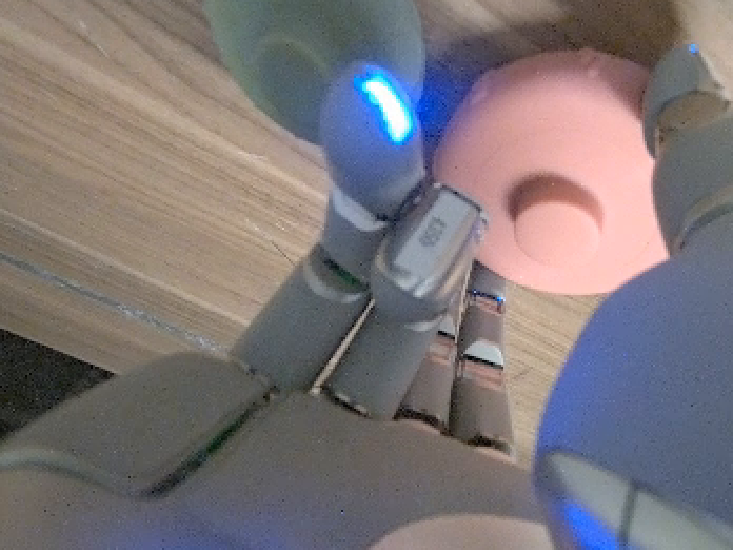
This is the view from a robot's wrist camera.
nearer the camera, the grey-green round disc located at 302,9 or the surface at 22,85 - The grey-green round disc located at 302,9
depth to the surface at 632,163 - 10.8 cm
camera range to the surface at 698,32 - 11.0 cm
further back: the surface at 477,41 or the surface at 213,310 - The surface at 213,310
the surface at 285,184 distance from viewpoint - 22.3 cm
the surface at 43,81 camera range - 23.1 cm
line length the surface at 477,41 to the grey-green round disc located at 302,9 - 4.8 cm
direct distance the surface at 22,85–the surface at 285,184 - 11.8 cm
